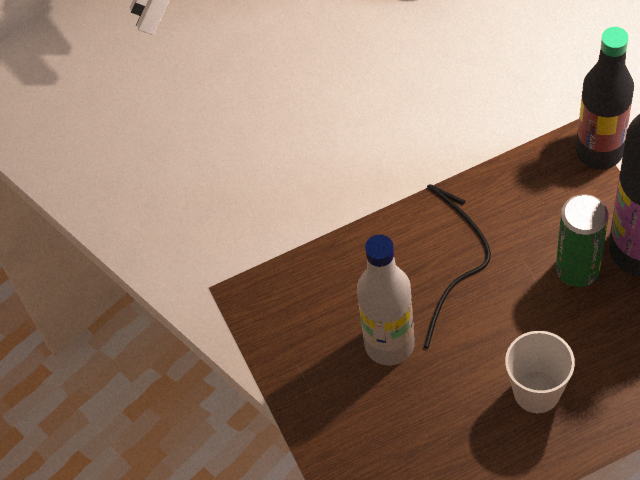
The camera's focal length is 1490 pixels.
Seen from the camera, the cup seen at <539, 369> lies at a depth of 1.7 m.
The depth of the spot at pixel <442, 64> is 2.0 m.
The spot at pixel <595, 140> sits 1.8 m from the camera.
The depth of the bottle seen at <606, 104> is 1.8 m.
